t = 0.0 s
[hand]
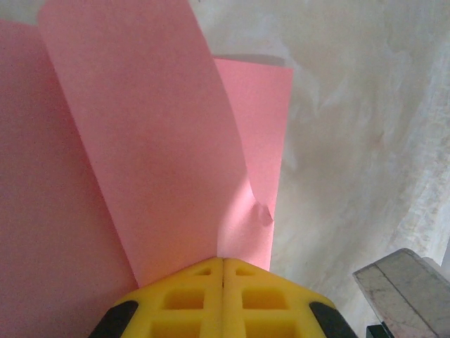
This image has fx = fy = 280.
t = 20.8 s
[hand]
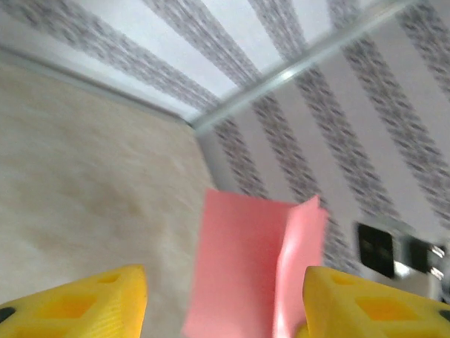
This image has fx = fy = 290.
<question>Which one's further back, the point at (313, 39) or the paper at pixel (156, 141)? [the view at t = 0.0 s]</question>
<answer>point at (313, 39)</answer>
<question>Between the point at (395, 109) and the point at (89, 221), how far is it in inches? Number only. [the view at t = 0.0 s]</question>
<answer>6.9</answer>
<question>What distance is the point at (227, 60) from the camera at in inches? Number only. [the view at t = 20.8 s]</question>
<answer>26.8</answer>
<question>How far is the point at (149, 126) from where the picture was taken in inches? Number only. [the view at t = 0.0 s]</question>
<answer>2.6</answer>
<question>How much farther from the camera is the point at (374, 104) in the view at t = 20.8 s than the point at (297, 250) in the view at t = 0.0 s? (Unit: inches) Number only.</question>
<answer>22.9</answer>
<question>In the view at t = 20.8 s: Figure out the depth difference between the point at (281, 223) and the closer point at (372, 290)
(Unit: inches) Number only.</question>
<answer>4.4</answer>
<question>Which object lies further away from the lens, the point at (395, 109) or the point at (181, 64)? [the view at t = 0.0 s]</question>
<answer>point at (395, 109)</answer>
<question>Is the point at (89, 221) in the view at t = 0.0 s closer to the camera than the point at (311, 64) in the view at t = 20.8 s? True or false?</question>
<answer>true</answer>
